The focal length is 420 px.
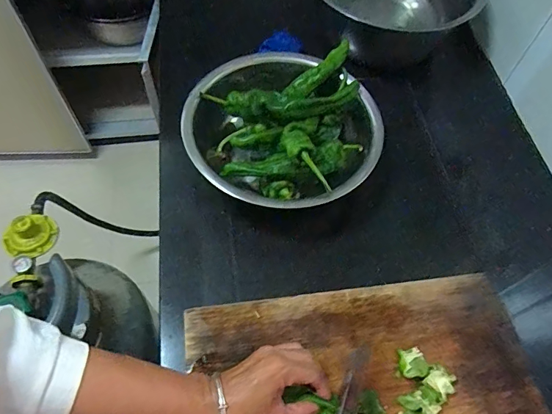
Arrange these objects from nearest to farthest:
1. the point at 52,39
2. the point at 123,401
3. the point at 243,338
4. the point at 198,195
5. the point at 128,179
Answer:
the point at 123,401
the point at 243,338
the point at 198,195
the point at 52,39
the point at 128,179

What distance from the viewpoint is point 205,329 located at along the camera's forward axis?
1.541 ft

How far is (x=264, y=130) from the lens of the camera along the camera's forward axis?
587mm

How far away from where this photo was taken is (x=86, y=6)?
43.69 inches

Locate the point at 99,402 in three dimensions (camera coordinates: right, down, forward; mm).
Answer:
(-145, 160, 340)

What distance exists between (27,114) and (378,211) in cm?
121.2

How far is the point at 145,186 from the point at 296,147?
3.802 feet

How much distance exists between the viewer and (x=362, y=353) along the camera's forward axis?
1.535 ft

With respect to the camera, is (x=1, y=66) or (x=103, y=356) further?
(x=1, y=66)

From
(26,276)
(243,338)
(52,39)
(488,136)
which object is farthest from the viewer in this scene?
(52,39)

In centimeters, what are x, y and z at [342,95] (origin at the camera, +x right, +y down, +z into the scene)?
(9.2, -15.4, 57.5)

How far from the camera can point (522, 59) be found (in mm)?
663

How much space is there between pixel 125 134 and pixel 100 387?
4.212ft

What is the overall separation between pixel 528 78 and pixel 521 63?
0.091ft

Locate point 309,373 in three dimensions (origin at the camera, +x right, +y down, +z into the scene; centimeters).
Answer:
(3.2, 15.7, 39.3)

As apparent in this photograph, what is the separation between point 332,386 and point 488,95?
54.5cm

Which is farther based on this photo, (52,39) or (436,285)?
(52,39)

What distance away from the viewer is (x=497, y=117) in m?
0.700

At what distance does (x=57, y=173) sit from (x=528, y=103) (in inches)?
57.05

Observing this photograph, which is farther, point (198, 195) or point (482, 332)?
point (198, 195)

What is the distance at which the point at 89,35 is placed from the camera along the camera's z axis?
1.184 m

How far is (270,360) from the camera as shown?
1.268 ft

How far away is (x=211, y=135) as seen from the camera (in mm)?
601
